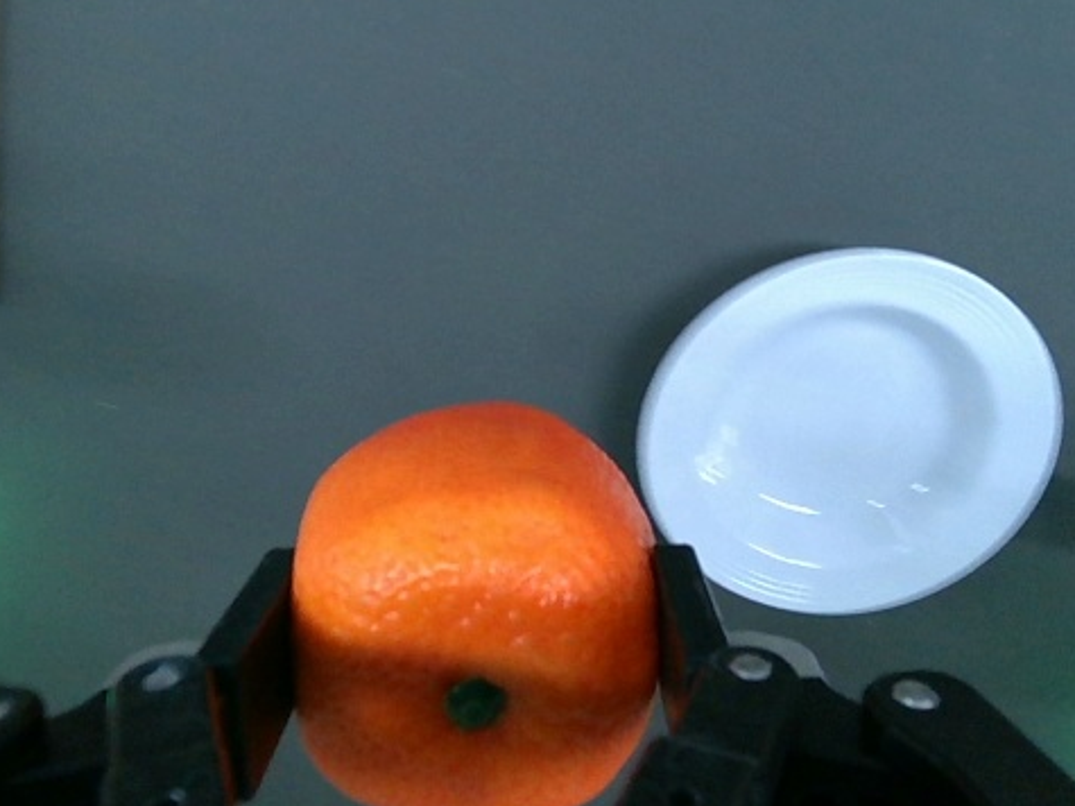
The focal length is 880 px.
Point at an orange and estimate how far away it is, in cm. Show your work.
Pixel: (474, 576)
Opposite edges: (295, 614), (655, 614)
Apparent size = 655 - 295 = 360 px
Real size: about 5.6 cm
Depth = focal length * real size / apparent size = 880 * 5.6 / 360 = 13.7 cm
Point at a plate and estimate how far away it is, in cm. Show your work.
Pixel: (852, 419)
Opposite edges: (639, 431), (1060, 431)
Apparent size = 1060 - 639 = 421 px
Real size: about 23.1 cm
Depth = focal length * real size / apparent size = 880 * 23.1 / 421 = 48.3 cm
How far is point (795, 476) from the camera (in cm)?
49.9
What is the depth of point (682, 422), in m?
0.474
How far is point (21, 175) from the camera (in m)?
0.455
